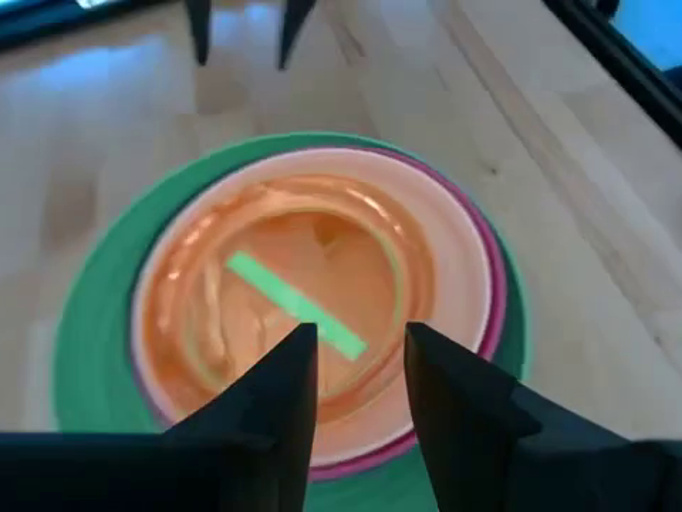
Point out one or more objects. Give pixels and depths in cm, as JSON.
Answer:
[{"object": "wide green plate", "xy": [93, 356], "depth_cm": 24.7}, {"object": "translucent orange plate", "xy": [199, 330], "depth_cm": 24.2}]

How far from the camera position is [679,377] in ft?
0.84

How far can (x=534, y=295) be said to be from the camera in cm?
28.7

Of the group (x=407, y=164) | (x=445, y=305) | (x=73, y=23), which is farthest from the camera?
(x=73, y=23)

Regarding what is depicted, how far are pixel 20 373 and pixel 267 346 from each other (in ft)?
0.60

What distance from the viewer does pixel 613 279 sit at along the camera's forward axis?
28.7 cm

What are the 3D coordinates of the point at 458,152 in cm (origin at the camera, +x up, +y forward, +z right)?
(7.7, 34.7, 8.6)

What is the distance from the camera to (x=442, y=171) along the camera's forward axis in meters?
0.34

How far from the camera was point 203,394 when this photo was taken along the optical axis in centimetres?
21.9

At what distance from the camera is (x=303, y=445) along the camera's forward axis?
3.04 inches

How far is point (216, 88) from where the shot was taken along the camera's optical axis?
417 mm

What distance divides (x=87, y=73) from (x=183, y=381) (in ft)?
1.26

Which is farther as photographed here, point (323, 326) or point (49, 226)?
point (49, 226)

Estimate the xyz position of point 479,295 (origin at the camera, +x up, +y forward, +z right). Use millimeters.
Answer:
(-19, 224, 66)

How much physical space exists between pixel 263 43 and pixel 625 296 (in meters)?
0.37

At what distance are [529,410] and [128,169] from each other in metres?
0.38

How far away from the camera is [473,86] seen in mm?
381

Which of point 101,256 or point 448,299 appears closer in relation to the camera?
point 448,299
